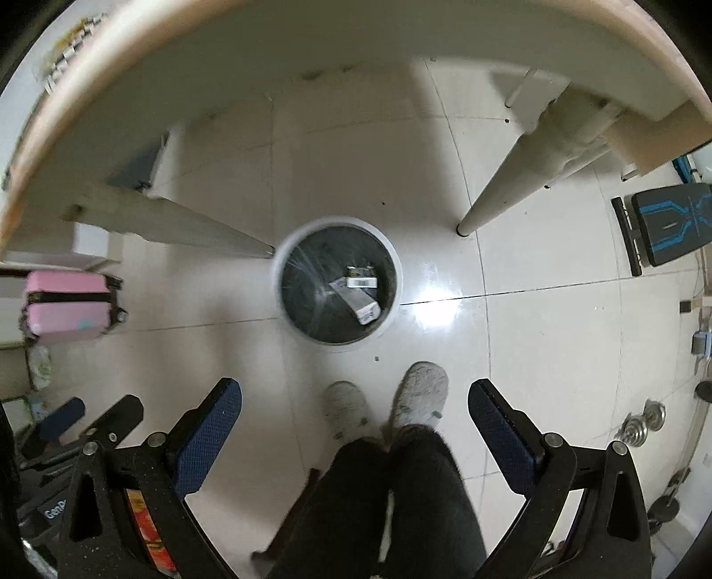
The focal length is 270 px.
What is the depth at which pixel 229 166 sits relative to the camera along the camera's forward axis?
0.77 meters

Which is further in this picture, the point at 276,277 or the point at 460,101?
the point at 460,101

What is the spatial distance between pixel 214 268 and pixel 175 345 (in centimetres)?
31.9

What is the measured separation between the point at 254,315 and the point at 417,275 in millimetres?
468

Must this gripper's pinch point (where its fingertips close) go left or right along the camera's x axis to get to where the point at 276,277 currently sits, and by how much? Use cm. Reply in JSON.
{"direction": "left", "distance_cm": 15.1}

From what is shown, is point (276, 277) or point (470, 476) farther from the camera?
point (470, 476)

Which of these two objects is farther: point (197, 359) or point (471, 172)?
point (197, 359)

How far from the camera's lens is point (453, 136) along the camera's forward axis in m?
0.67

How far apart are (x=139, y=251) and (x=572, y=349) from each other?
1558 millimetres

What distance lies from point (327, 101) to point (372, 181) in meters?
0.34

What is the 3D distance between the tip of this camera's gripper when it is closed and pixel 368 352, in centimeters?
59.8

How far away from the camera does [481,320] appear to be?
67.8cm

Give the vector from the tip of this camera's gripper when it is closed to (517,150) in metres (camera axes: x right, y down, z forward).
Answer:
(0.243, -0.263, 0.189)

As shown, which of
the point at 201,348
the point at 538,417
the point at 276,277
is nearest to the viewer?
the point at 276,277

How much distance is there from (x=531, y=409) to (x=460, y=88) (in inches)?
40.91

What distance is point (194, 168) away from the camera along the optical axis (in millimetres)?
792

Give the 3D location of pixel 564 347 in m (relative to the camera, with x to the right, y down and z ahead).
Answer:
(0.626, 0.139, 0.644)

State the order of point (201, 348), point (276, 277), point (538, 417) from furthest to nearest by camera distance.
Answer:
1. point (201, 348)
2. point (538, 417)
3. point (276, 277)

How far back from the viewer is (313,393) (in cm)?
74.1

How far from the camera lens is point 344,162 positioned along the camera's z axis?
71.6 centimetres

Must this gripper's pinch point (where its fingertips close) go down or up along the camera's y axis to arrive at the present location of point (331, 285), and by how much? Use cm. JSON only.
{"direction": "up", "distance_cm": 7.3}

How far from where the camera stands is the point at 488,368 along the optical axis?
678 millimetres

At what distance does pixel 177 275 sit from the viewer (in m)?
0.80

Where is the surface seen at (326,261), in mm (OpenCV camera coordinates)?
(-71, -94, 656)

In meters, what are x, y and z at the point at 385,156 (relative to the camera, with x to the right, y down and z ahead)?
(0.083, -0.404, 0.700)

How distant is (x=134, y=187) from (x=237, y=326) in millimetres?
821

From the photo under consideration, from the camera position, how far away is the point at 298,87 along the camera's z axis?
0.73m
